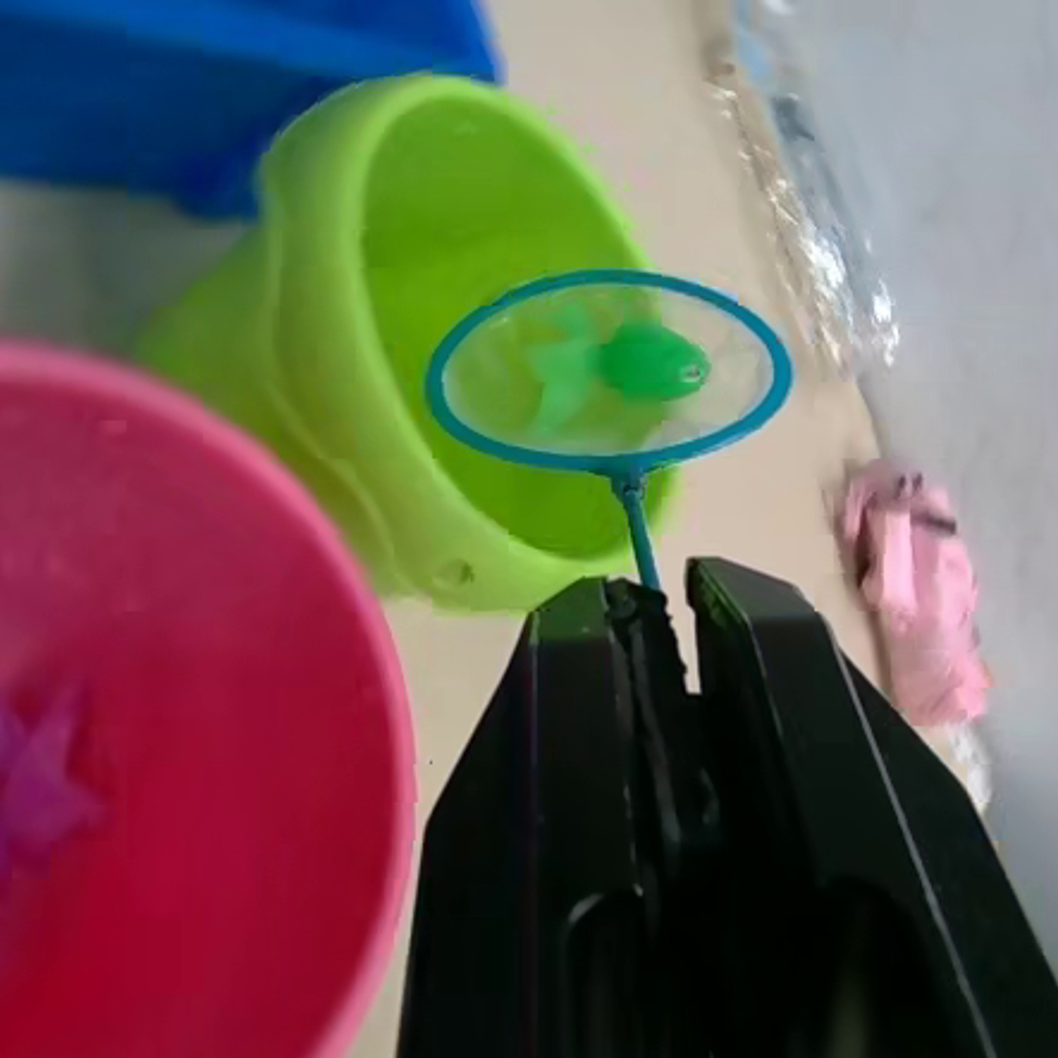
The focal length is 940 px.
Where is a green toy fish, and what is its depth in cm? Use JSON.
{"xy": [646, 359], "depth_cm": 19.7}
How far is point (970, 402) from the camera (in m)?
0.68
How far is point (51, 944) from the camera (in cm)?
18.2
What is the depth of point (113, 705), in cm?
19.0
